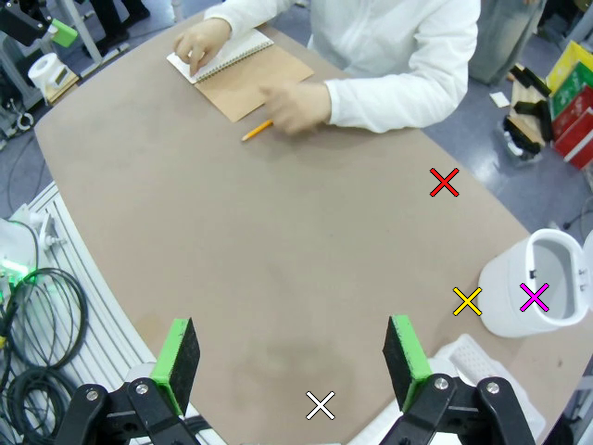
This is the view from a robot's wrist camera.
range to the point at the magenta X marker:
34 centimeters.
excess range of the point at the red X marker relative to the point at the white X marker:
13 centimeters.
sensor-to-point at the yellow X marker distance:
47 centimeters.
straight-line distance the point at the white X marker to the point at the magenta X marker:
32 centimeters.
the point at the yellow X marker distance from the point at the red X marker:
21 centimeters.
